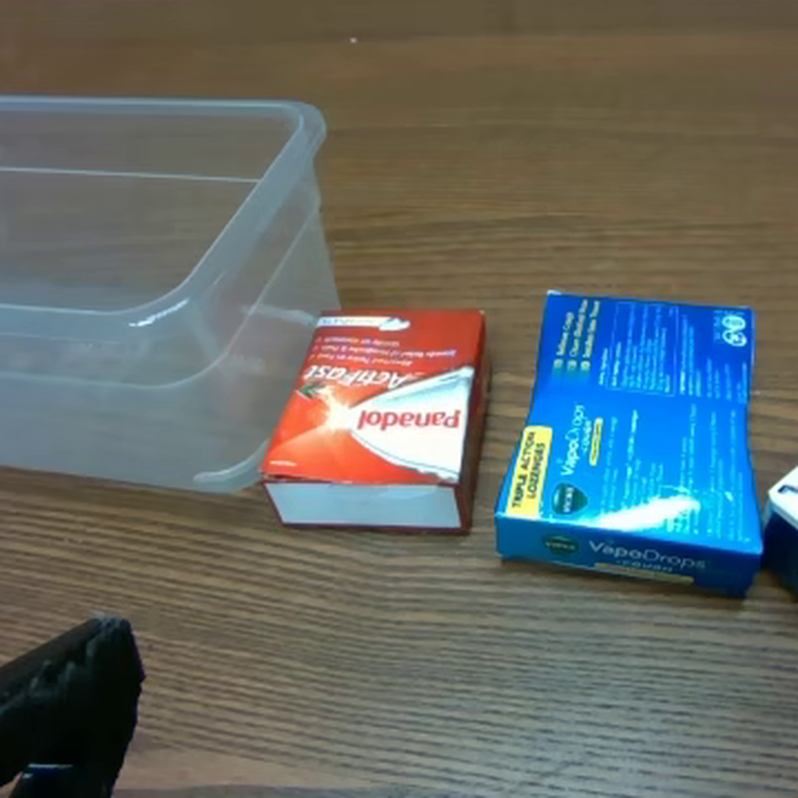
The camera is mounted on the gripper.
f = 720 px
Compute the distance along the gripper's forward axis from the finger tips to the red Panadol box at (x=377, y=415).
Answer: around 157 mm
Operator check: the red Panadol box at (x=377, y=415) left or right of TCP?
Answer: left
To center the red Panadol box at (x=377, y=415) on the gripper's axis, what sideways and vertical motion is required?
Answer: left: 34 mm, then down: 41 mm
